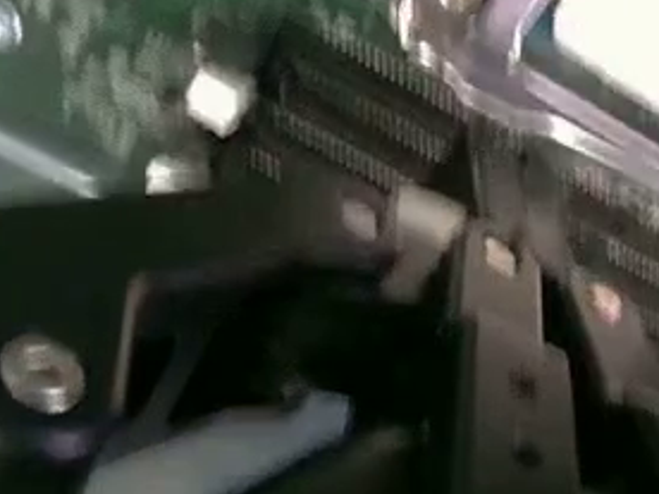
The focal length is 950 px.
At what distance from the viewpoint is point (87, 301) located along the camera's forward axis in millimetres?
81

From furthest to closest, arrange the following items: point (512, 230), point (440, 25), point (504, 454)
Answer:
point (440, 25) → point (512, 230) → point (504, 454)

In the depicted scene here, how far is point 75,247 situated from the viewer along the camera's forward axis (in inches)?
3.41

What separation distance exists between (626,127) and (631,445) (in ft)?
0.279

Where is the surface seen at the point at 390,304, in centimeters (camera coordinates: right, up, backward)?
(0.7, -0.7, -11.0)

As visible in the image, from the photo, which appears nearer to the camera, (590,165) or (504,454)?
(504,454)

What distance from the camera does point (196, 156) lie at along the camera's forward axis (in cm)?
16.7

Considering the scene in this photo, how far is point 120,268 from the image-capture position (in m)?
0.087

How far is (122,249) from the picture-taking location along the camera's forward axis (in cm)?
8.9

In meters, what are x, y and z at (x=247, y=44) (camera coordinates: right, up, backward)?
(-0.013, 0.033, -0.154)

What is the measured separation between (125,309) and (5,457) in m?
0.018

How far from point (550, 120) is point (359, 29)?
0.038 m

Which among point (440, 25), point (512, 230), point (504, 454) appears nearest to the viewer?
point (504, 454)

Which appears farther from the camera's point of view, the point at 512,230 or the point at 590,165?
the point at 590,165

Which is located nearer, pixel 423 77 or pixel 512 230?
pixel 512 230

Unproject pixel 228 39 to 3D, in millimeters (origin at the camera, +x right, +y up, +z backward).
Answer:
(-16, 34, -155)

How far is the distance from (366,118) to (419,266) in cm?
6.2

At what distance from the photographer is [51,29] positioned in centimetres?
17.5

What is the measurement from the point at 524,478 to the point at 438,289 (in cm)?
3.9

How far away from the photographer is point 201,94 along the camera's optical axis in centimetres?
15.7

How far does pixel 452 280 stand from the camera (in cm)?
11.0

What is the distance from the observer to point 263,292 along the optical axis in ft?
0.334

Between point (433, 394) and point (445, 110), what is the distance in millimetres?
88
